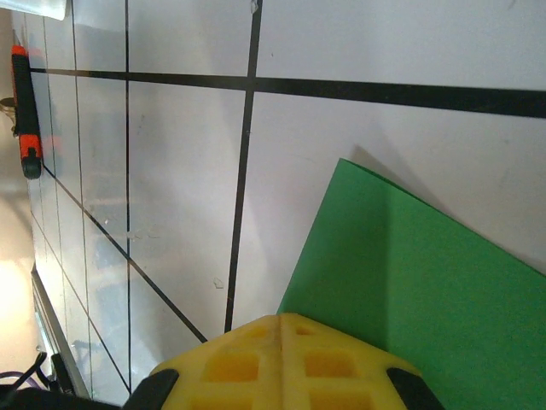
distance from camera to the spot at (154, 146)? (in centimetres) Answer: 15.2 cm
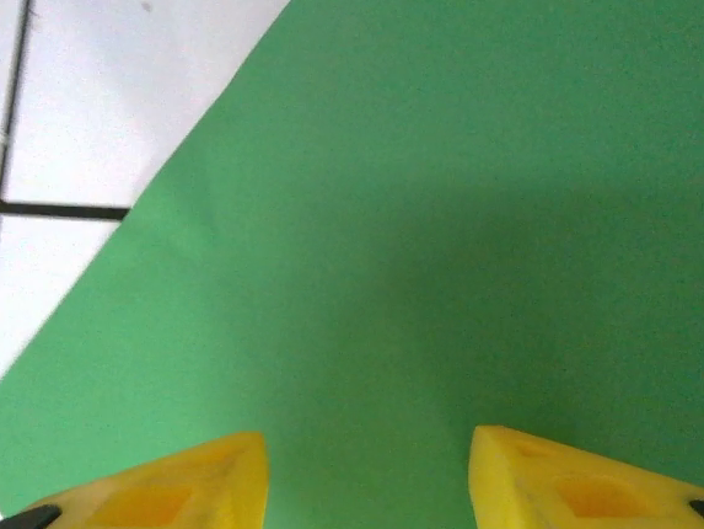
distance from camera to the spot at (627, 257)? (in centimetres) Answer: 8.8 cm
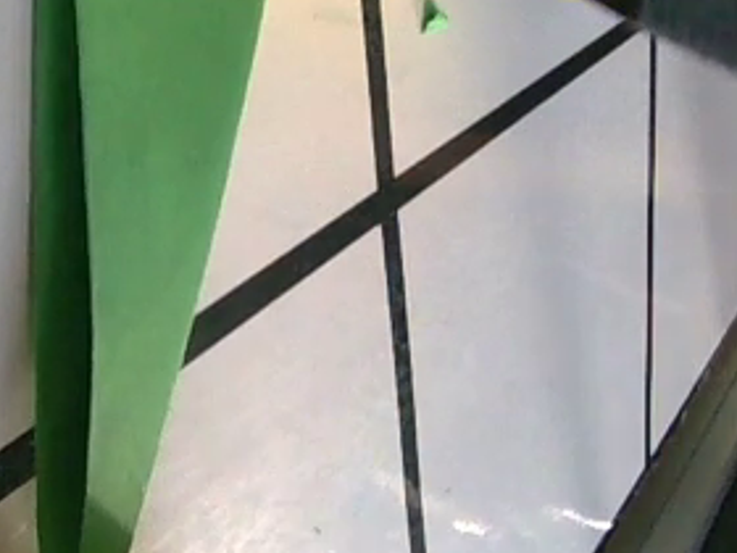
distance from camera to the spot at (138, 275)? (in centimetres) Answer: 8.4 cm
